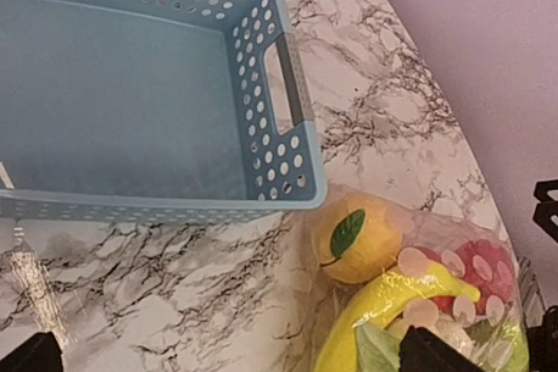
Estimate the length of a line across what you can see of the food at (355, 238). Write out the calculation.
Physical span ≈ 6.6 cm
Edge pixels: (317, 256), (393, 221)
Span in the image = √((393 - 317)² + (256 - 221)²) = 84 px
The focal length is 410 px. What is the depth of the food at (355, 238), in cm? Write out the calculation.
Distance = focal length · physical span / span in the image = 410 · 6.6 / 84 = 32.2 cm
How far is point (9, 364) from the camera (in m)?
0.073
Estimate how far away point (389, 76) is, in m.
0.537
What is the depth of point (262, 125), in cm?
33.7
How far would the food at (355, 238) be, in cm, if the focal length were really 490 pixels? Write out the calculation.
Distance = focal length · physical span / span in the image = 490 · 6.6 / 84 = 38.5 cm
